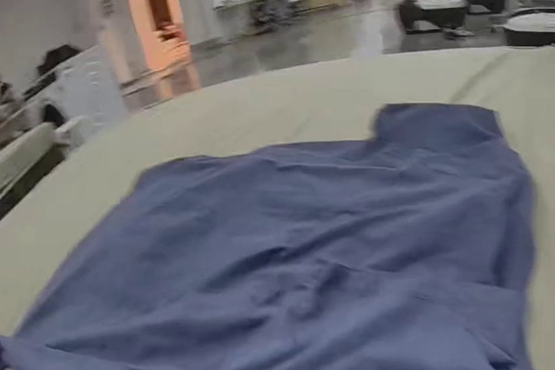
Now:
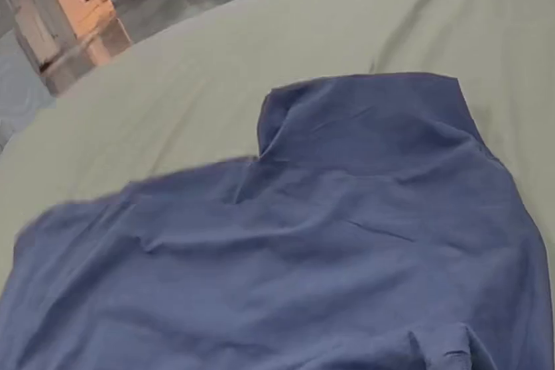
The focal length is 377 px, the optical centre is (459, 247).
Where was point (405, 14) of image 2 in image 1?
[465, 82]
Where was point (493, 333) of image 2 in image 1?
[503, 205]
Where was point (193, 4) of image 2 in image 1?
[264, 65]
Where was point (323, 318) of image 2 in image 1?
[413, 196]
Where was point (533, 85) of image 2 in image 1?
[543, 123]
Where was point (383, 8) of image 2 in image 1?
[449, 77]
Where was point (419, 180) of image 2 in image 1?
[470, 152]
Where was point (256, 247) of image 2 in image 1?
[375, 170]
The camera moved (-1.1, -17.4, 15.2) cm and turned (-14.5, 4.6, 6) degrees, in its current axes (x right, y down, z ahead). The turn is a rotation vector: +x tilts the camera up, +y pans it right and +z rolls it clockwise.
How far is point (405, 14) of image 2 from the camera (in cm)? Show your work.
In image 1: (465, 82)
Lens distortion: too large to triangulate
Depth by eye ≈ 44.3 cm
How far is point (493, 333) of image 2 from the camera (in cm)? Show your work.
In image 1: (503, 205)
Lens distortion: small
Corrected for the turn = (503, 205) rotated by (14.5, -4.6, -6) degrees = (464, 101)
Parallax in y = 101 − 333 = -232 px
Pixels from centre = 101 − 247 = -146 px
Depth = (focal length × move down − pixels from centre × move ahead) ÷ parallax = (377 × (-17.4) − (-146) × 15.2) ÷ (-232) = (-6559.8 − (-2219.2)) ÷ (-232) = -4340.6 ÷ (-232) = 18.7 cm
